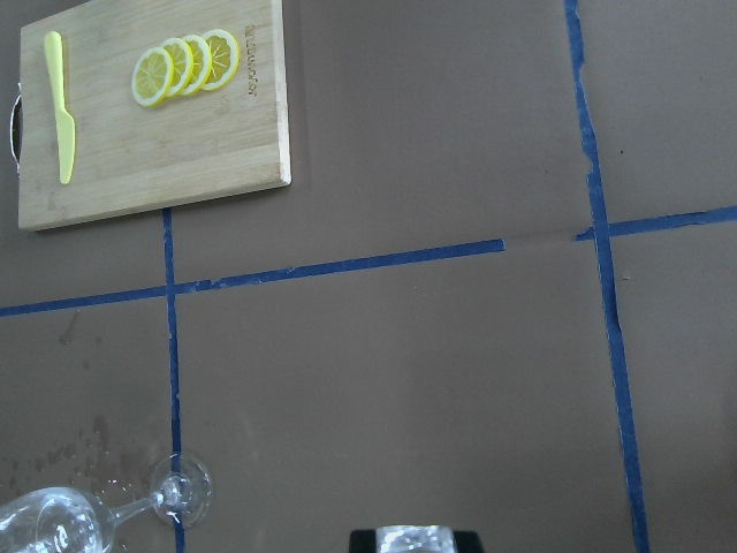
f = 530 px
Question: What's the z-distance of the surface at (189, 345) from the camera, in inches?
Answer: Approximately 20.4 inches.

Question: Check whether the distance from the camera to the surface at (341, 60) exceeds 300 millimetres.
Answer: Yes.

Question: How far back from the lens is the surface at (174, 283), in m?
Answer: Approximately 0.529 metres.

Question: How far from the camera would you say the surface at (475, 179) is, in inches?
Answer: Approximately 17.2 inches.

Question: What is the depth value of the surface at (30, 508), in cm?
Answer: Approximately 35.6 centimetres.

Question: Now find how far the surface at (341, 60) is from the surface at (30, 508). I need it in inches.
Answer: Approximately 16.9 inches.

